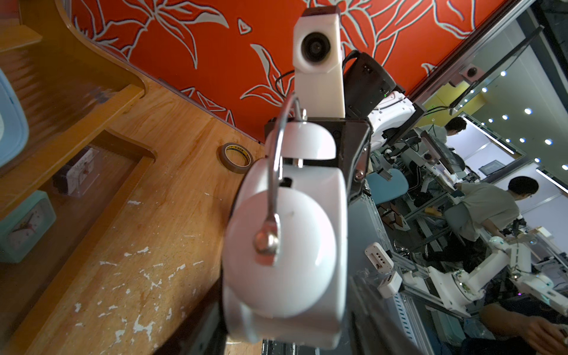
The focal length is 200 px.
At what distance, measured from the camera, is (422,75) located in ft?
2.072

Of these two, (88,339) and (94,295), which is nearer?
(88,339)

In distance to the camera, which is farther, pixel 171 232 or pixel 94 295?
pixel 171 232

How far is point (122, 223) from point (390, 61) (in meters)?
0.764

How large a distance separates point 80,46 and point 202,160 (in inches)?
11.20

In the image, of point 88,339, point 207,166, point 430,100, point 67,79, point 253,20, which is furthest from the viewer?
point 430,100

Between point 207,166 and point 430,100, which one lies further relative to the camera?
point 430,100

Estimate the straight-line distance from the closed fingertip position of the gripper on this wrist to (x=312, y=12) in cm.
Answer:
16.5

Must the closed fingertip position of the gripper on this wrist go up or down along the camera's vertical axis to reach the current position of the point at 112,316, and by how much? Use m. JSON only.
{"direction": "down", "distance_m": 0.128}

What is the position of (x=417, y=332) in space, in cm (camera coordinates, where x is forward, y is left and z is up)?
(59.4, -38.9, -45.0)

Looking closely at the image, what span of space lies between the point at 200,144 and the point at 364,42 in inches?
21.32

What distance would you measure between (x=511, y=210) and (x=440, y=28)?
2.306 meters

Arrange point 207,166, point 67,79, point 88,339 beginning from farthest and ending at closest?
point 207,166
point 67,79
point 88,339

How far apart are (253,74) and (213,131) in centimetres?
22.6

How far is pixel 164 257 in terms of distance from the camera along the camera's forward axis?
0.336 m

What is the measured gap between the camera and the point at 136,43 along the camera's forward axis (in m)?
0.619

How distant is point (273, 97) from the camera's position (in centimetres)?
71.1

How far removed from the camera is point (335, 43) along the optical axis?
0.480 feet

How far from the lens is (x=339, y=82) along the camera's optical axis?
16.8 cm

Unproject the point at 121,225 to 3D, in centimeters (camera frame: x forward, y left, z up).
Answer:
(32.8, 27.4, -8.3)

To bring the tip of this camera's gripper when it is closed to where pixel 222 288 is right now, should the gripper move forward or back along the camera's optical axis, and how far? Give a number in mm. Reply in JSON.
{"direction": "back", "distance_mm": 17}

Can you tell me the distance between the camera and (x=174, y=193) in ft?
1.371

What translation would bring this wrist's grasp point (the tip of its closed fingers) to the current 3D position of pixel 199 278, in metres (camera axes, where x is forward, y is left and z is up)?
(0.252, 0.154, -0.124)

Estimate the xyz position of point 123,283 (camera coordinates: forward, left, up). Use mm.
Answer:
(287, 237, -151)

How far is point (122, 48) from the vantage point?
0.626m

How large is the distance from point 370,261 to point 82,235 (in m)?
0.724

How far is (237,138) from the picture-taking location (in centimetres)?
66.5
